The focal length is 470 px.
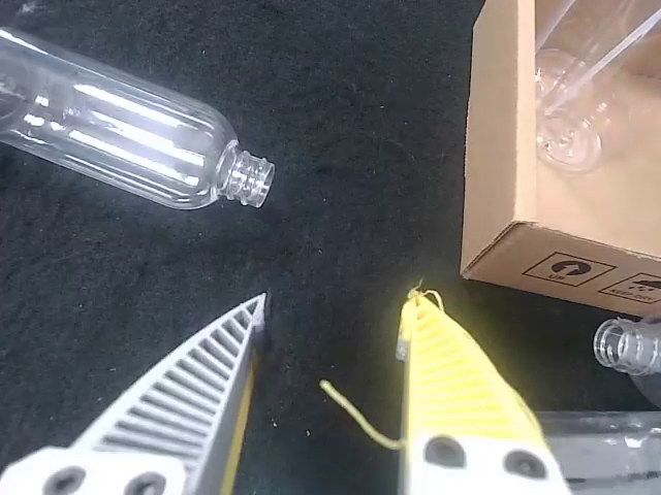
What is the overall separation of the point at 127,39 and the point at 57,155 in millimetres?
85

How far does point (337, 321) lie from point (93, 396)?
9.2cm

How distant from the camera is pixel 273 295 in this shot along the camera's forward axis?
0.620ft

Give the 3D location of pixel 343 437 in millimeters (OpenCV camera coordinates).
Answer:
(9, 71, 169)

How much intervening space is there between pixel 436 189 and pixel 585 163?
3.34 inches

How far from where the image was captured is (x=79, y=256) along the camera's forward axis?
186 mm

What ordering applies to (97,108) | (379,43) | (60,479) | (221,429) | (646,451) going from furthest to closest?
(379,43) → (97,108) → (646,451) → (221,429) → (60,479)

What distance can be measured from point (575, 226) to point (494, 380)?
0.158 meters

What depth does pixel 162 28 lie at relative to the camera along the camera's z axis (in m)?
0.247

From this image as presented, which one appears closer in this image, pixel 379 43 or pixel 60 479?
pixel 60 479

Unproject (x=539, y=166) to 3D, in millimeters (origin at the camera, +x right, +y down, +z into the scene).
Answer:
(111, -38, 237)

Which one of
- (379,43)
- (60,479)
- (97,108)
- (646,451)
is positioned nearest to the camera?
(60,479)

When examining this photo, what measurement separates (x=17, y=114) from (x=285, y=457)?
16.4 cm

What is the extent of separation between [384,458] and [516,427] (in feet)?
0.324

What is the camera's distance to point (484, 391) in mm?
92

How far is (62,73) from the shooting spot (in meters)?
0.185

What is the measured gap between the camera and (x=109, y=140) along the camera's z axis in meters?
0.182

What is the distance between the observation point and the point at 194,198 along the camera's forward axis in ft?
0.622

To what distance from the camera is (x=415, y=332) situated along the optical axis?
0.362 feet

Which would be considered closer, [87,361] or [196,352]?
[196,352]

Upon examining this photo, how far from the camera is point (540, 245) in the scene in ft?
0.542

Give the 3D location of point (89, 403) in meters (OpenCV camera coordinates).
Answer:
(-0.080, 0.056, 0.164)
